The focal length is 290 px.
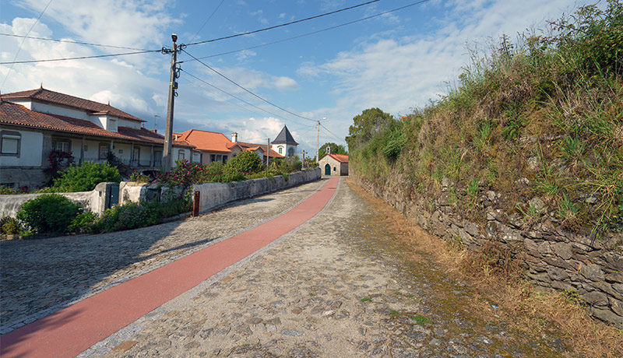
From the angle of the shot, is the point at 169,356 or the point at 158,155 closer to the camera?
the point at 169,356

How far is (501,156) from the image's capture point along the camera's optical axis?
4652 mm

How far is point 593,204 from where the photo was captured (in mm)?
3258

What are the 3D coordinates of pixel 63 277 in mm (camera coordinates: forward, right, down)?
(4895, -4253, 1689)

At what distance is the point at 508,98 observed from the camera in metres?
4.73

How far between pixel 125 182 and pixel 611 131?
45.2 ft

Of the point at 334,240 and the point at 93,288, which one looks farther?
the point at 334,240

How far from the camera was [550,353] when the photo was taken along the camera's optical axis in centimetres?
280

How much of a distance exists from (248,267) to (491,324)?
3773 millimetres

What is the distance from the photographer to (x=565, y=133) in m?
3.67

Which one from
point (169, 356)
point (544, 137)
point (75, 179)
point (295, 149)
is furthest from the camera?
point (295, 149)

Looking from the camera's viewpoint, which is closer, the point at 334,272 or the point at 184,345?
the point at 184,345

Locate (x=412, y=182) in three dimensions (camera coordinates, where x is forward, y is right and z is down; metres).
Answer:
(8.97, 3.17, 0.11)

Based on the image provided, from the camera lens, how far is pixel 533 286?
3854mm

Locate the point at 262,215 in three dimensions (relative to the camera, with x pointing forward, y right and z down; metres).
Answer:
(10.56, -1.83, 1.37)

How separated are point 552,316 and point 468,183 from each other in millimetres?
2460

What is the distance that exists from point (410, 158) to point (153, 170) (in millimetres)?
27966

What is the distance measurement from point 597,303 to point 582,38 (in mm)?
3358

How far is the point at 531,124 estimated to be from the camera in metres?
4.28

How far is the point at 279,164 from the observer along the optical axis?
96.4 ft

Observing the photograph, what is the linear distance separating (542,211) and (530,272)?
0.86 metres

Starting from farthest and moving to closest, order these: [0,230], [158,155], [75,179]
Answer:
[158,155] > [75,179] > [0,230]

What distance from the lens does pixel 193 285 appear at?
14.7ft
